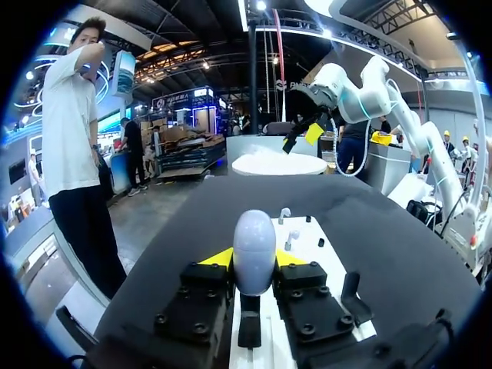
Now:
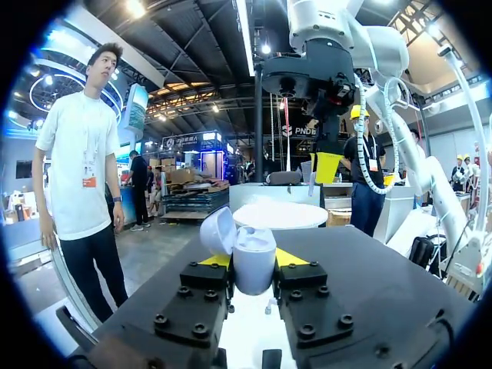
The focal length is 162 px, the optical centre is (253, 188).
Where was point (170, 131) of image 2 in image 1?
[159, 92]
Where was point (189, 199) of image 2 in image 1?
[184, 156]
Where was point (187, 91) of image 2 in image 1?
[175, 51]
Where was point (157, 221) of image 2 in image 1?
[153, 182]
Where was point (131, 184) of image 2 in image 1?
[127, 149]
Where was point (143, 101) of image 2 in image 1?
[130, 66]
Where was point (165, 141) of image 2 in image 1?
[155, 102]
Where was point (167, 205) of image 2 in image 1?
[162, 165]
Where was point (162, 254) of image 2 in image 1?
[161, 214]
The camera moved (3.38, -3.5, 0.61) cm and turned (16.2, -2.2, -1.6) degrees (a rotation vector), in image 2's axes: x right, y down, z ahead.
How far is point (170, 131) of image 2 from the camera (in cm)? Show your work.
In image 1: (159, 92)
Lens distortion: too large to triangulate
Depth: about 522.0 cm
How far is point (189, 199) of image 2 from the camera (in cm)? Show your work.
In image 1: (184, 156)
Lens distortion: too large to triangulate
Depth: about 280.8 cm
